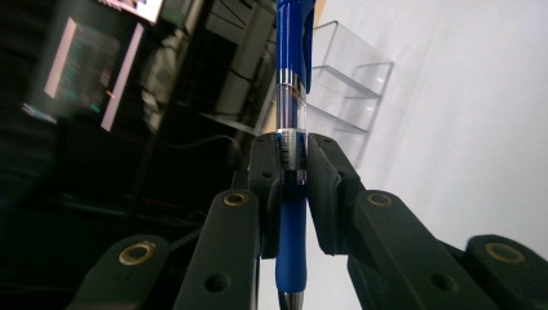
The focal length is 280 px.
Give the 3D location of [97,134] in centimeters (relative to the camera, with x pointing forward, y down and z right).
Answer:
(146.1, -10.3, -92.1)

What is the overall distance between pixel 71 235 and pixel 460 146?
1.69 meters

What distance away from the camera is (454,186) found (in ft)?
0.70

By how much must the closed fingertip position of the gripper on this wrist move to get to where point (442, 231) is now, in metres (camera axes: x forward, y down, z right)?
(0.100, 0.053, 0.119)

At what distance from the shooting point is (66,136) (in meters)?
1.43

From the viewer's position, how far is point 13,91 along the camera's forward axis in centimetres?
145.0

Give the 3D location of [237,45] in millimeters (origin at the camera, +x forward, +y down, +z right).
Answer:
(1756, -684, -224)

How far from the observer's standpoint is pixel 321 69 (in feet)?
0.85

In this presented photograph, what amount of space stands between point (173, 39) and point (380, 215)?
126.8 cm

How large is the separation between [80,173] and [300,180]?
1.77 m

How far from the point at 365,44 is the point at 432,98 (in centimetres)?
8.3

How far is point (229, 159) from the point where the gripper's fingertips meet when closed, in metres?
1.87

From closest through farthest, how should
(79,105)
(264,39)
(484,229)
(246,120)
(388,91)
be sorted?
(484,229), (388,91), (79,105), (264,39), (246,120)

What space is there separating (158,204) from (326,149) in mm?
2050

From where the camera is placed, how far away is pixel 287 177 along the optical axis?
101 mm

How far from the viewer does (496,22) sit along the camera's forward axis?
22.4 centimetres

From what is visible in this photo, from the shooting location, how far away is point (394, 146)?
0.889 feet

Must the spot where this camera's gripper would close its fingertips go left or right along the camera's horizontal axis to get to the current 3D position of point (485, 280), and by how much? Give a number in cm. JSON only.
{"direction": "right", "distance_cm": 3.1}

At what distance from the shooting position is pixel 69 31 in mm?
1325

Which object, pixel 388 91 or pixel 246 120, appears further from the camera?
pixel 246 120

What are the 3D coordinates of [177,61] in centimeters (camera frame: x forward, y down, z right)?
(109.1, -36.5, -37.2)

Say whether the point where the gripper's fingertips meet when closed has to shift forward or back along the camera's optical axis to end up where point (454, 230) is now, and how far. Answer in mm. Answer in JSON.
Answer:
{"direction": "forward", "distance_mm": 94}

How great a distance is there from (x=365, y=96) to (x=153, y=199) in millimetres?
1950

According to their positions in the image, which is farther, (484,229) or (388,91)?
(388,91)

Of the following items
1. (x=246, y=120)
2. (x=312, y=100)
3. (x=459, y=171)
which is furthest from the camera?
(x=246, y=120)

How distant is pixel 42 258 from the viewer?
4.259 feet
